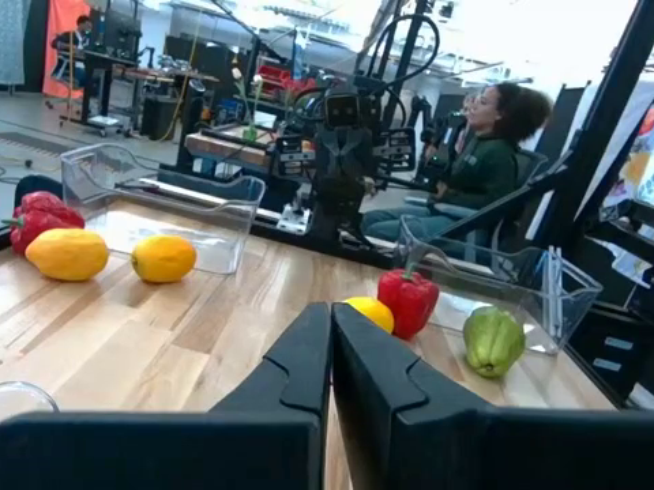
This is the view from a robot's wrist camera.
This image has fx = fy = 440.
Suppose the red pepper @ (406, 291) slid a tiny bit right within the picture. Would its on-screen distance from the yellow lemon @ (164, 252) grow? yes
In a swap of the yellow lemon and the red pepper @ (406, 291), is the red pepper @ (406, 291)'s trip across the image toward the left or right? left
